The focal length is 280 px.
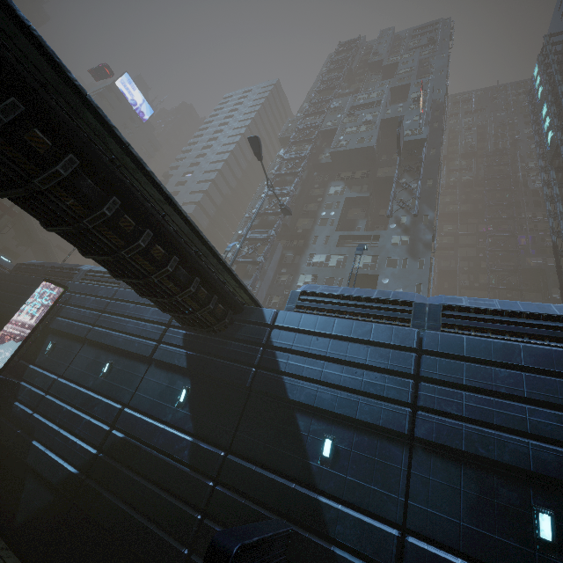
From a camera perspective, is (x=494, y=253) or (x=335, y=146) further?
(x=494, y=253)

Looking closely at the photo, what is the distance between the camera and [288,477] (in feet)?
31.1

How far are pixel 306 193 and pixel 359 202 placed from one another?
7.85m

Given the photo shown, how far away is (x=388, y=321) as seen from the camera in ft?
37.1

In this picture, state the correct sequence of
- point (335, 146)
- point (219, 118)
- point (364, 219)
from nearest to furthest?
point (364, 219)
point (335, 146)
point (219, 118)

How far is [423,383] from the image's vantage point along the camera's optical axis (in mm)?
9250

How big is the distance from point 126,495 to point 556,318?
54.6 ft

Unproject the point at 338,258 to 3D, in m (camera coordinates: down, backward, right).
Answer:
(-2.64, -31.86, 6.42)

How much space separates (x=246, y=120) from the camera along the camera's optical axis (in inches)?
2474

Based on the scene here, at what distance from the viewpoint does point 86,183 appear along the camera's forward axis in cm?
739

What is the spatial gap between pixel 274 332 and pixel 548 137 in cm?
5043

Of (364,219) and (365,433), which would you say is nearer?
(365,433)

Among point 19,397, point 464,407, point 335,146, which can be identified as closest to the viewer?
point 464,407

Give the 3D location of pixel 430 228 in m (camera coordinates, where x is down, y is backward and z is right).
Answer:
(-5.60, -29.64, 15.70)

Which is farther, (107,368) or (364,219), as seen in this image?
(364,219)

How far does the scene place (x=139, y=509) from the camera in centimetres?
1021

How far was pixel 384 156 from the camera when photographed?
39.1 m

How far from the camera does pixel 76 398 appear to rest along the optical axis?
14.4 metres

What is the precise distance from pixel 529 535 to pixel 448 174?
74704 mm

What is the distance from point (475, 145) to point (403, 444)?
80.1 metres

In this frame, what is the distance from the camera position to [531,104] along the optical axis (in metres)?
47.5

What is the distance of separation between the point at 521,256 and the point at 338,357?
5412 centimetres

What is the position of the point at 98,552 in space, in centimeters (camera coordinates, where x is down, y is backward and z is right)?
(971, -1010, -658)
